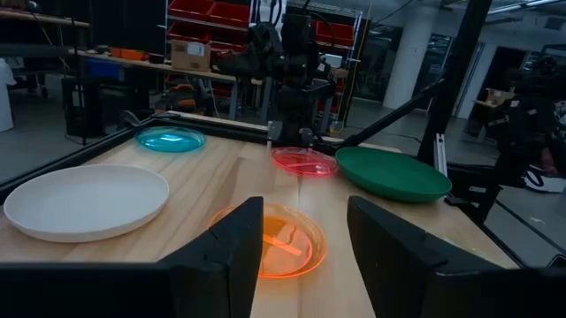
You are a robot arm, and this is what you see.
Query: In the wrist camera image, what side-to-side and up-down translation aligns the tool tip with the orange plate @ (275, 238)?
A. 0.02m left, 0.18m down B. 0.02m left, 0.18m up C. 0.02m right, 0.18m down D. 0.02m right, 0.18m up
Result: A
Query: Could you estimate how far the orange plate @ (275, 238) is from the camera?
A. 0.39m B. 0.28m C. 0.20m D. 0.56m
Result: A
